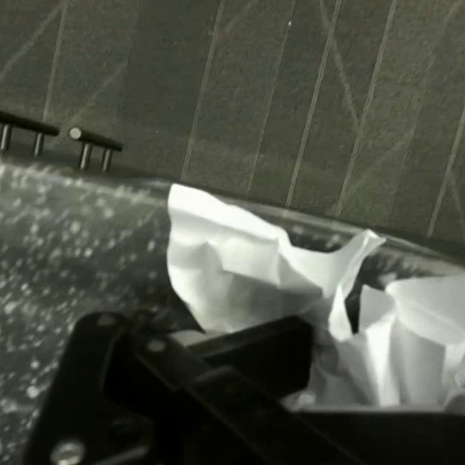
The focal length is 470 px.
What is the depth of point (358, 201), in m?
1.012
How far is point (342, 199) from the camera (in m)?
1.013
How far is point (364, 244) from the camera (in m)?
0.135
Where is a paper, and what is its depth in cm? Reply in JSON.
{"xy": [249, 279], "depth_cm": 13.8}
